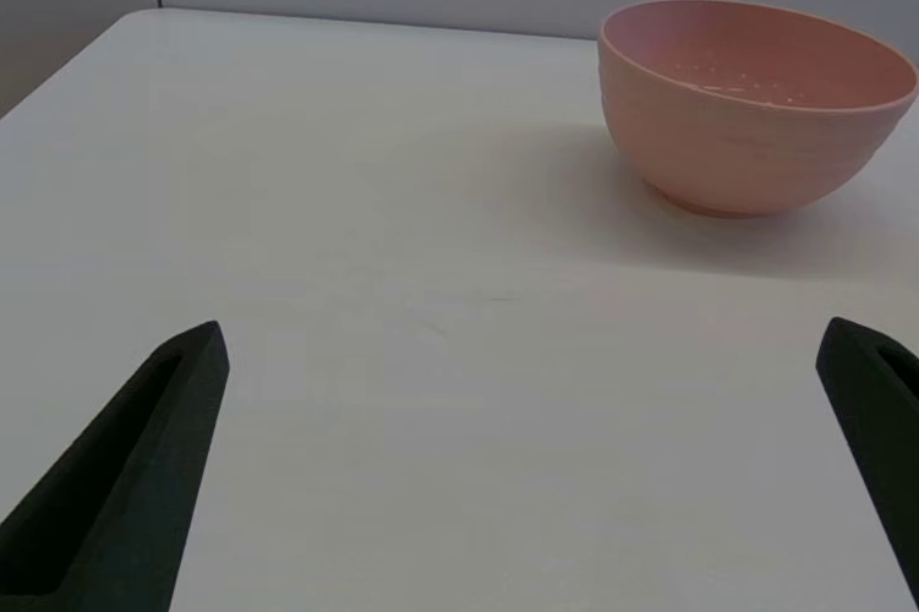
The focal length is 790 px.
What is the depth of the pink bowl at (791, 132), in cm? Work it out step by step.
True size ≈ 12.6 cm
Edge pixels: (603, 107), (908, 107)
Apparent size = 908 − 603 = 305 px
Depth = focal length × true size / apparent size = 790 × 12.6 / 305 = 32.6 cm
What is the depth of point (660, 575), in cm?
23.2
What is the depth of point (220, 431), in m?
0.266
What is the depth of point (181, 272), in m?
0.335
